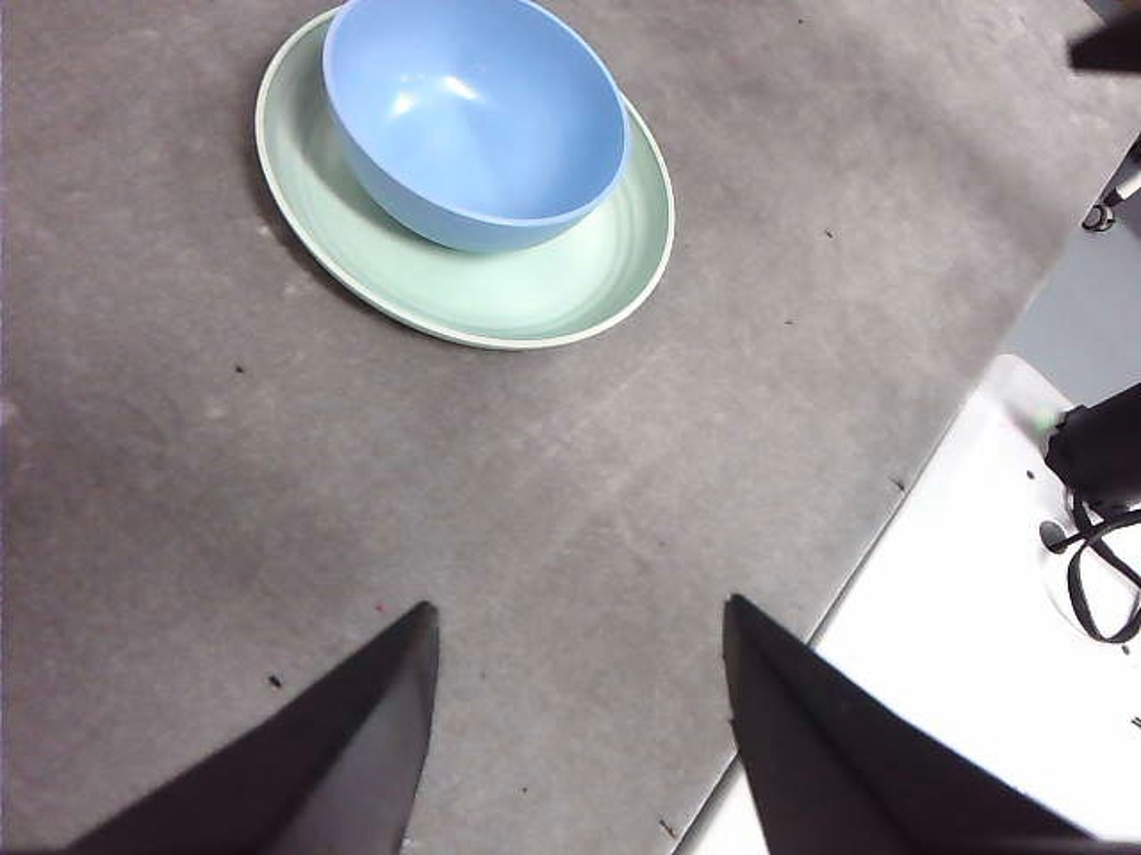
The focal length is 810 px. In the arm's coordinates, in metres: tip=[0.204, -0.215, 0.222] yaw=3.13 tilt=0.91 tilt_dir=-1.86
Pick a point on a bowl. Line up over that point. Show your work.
Bowl: pixel (473, 116)
Where the gripper would land: (406, 773)
Gap right in the image ≈ -0.001 m
Gap up in the image ≈ 0.307 m
Image right, in the arm's axes = (cos(yaw), sin(yaw)) = (cos(3.13), sin(3.13)) = (-1.000, 0.012)
Image up, in the arm's axes = (-sin(yaw), cos(yaw)) = (-0.012, -1.000)
Move = gap right × image right + gap up × image up = -0.001 × (-1.000, 0.012) + 0.307 × (-0.012, -1.000) = (-0.003, -0.307) m
Goal = tip + move = (0.204, -0.215) + (-0.003, -0.307) = (0.201, -0.522) m
Length of the move = √((-0.003)² + (-0.307)²) = 0.307 m
Lined up already (within 0.02 m)? 0.307 ≥ 0.02, so no
